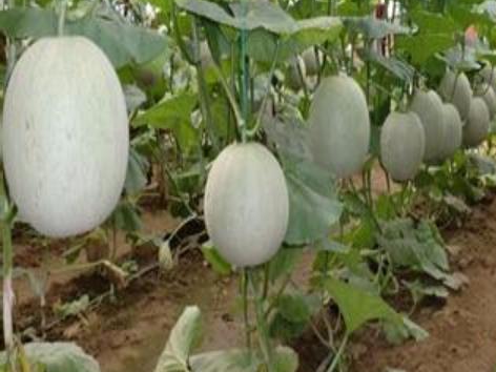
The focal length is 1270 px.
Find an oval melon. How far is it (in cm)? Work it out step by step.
Location: (246, 205)
Edges: (245, 144), (248, 266)
Apparent size = √((248 - 245)² + (266 - 144)²) = 122 px
Real size ≈ 15.5 cm
Depth = focal length × real size / apparent size = 1270 × 15.5 / 122 = 161.4 cm
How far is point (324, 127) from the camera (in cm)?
196.1
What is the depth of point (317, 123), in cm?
196.8
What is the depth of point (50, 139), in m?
1.269
